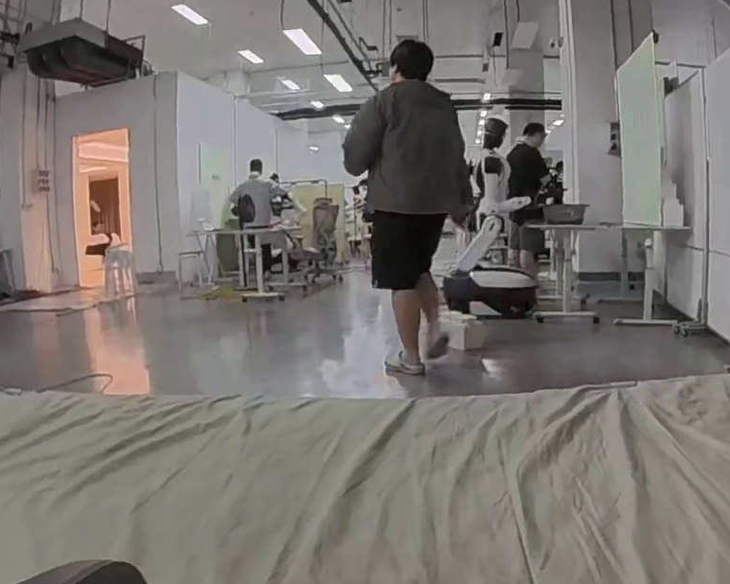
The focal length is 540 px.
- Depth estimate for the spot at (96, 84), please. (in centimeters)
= 693.4
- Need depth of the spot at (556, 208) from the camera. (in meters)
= 3.887
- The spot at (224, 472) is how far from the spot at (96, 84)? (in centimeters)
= 794.5
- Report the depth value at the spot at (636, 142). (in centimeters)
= 383.5
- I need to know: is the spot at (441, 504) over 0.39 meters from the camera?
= yes
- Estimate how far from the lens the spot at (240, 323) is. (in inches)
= 182.8
